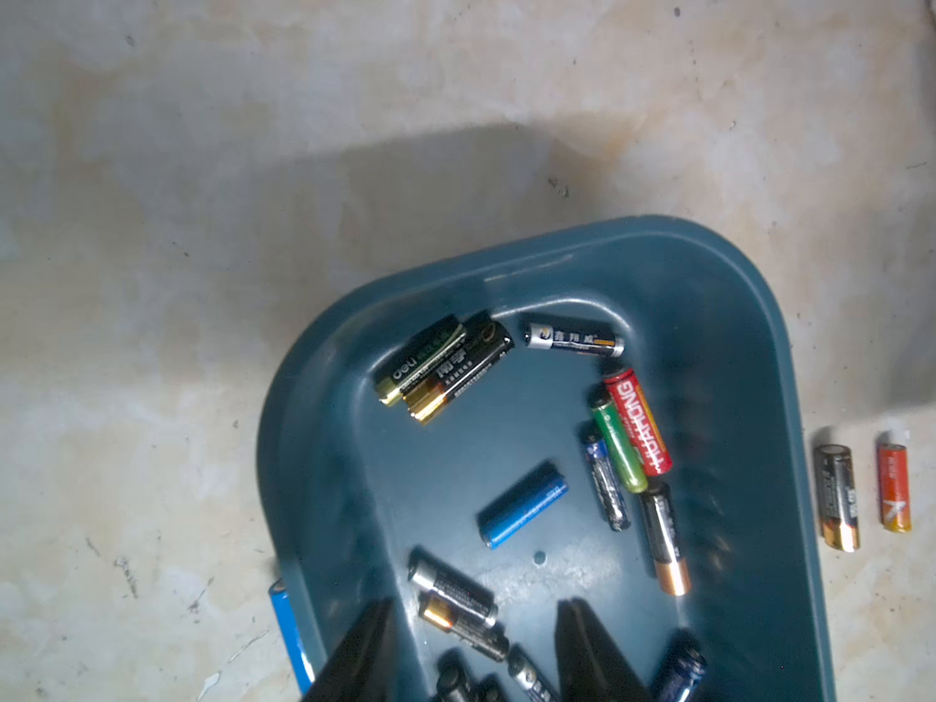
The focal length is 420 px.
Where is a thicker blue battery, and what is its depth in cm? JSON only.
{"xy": [533, 503], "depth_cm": 18.5}
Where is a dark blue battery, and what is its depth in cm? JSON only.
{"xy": [685, 668], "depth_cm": 20.2}
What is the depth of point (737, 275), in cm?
12.9
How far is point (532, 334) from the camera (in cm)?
17.6
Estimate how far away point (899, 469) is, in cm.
21.6
